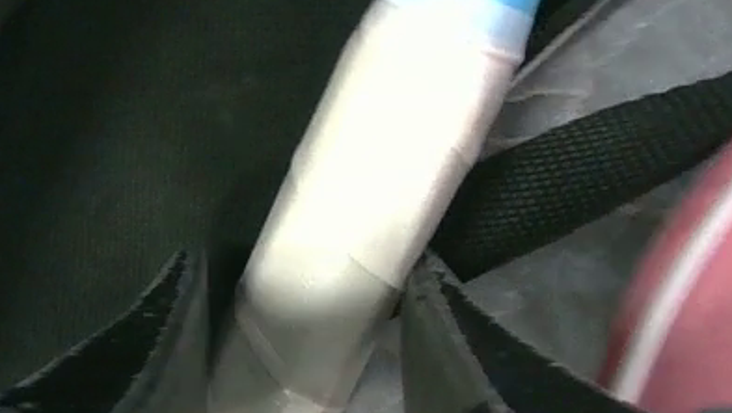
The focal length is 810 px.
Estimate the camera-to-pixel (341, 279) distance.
Maybe 132 millimeters.
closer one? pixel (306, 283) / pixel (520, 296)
It's pixel (306, 283).
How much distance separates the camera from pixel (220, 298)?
I'd estimate 150 millimeters.
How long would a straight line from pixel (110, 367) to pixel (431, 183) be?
Best guess: 58 millimeters.
